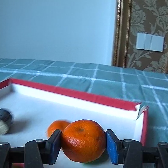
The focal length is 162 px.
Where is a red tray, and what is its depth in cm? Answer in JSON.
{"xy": [50, 88], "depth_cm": 34.9}
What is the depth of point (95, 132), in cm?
13.1
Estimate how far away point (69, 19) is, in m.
0.803
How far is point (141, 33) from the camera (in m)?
0.792
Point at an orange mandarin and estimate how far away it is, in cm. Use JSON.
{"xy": [84, 140], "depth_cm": 12.4}
